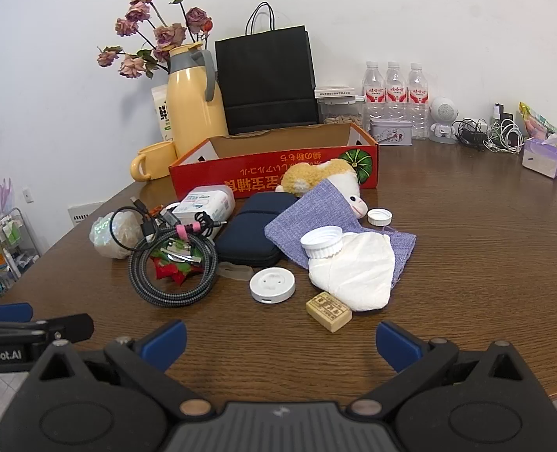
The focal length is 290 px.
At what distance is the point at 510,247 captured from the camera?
10.46 inches

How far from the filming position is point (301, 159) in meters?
0.426

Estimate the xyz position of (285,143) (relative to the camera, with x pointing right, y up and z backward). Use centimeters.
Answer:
(1.5, 18.7, -63.9)

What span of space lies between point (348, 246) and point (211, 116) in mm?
519

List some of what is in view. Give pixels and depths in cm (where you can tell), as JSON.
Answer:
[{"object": "red cardboard box", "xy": [273, 170], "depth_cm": 43.6}, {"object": "small tan block", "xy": [329, 310], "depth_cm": 21.4}, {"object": "tabletop", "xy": [477, 245], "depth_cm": 27.8}, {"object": "white round puck", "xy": [272, 284], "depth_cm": 25.5}, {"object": "coiled braided cable", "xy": [174, 271]}, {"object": "white cloth pouch", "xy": [355, 277], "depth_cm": 23.5}]

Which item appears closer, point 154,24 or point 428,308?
point 428,308

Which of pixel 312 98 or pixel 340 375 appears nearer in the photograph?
pixel 340 375

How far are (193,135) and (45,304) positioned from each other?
1.637ft

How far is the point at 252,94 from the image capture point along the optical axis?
73.0 centimetres

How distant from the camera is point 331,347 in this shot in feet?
0.646

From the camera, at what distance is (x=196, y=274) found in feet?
0.975

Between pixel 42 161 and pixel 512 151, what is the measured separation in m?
1.933

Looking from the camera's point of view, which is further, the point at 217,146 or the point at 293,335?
the point at 217,146

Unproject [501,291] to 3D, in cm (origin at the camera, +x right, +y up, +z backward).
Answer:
(21.1, -5.6, -21.0)

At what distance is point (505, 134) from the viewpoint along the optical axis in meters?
0.621

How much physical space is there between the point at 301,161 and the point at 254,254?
0.653 ft

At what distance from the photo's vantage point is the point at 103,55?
0.643 metres

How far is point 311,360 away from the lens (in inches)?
7.47
